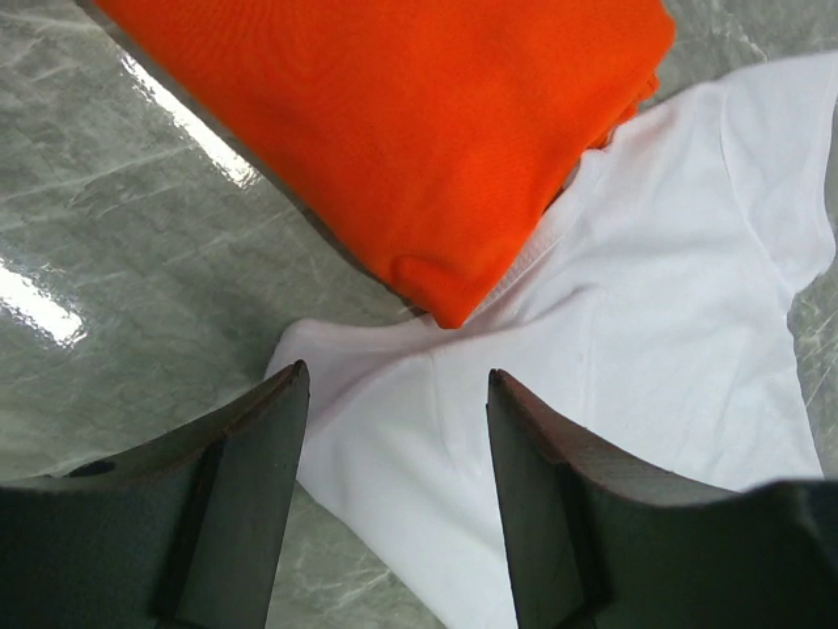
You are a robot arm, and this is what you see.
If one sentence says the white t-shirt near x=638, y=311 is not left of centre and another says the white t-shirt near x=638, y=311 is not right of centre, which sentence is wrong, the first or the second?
The second.
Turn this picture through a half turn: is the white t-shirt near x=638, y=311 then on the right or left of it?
Left.
